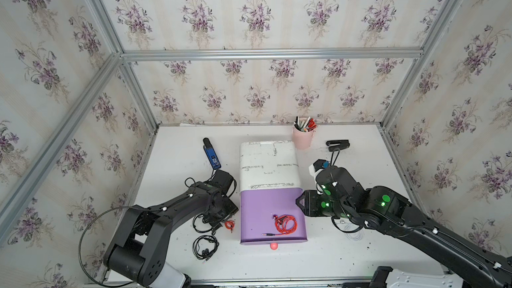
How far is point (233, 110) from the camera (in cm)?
120.9
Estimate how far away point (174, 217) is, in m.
0.498
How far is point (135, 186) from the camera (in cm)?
105.6
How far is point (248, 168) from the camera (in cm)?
78.7
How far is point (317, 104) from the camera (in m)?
1.190
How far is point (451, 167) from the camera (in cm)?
86.7
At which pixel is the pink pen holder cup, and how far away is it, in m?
(304, 129), 1.044 m
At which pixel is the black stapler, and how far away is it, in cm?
(341, 144), 113.0 cm
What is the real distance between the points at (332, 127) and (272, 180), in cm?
60.3
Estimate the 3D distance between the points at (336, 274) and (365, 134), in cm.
69.8
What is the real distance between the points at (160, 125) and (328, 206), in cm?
99.7
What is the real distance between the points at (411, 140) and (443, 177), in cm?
22.9
